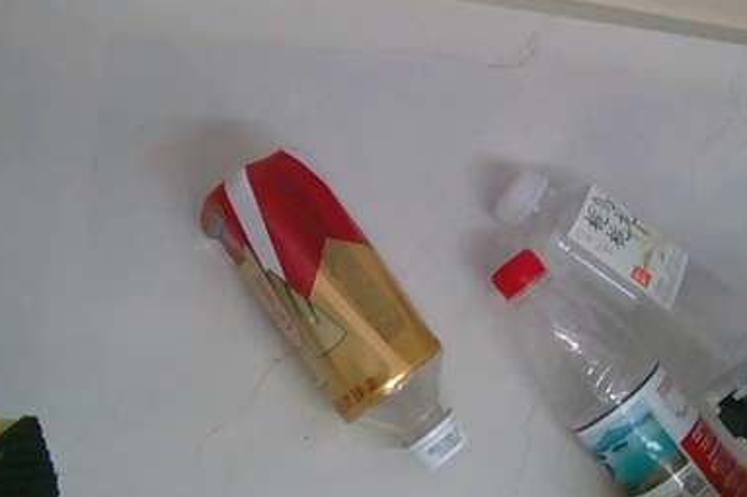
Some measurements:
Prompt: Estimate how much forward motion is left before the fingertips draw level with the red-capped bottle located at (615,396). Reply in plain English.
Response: Approximately 26.7 cm.

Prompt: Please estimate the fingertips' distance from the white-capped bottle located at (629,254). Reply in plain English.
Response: Around 42.1 cm, I'd say.

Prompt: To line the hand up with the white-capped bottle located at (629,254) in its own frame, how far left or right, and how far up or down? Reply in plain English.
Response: The gripper should go 13.5 cm to the right and 18.9 cm down.

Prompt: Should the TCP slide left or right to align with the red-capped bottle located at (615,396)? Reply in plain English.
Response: Should be right.

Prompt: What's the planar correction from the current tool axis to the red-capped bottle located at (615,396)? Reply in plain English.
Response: In the tool frame, pointing the fingers straight at the red-capped bottle located at (615,396) calls for a shift of 11.2 cm to the right and 23.2 cm down.

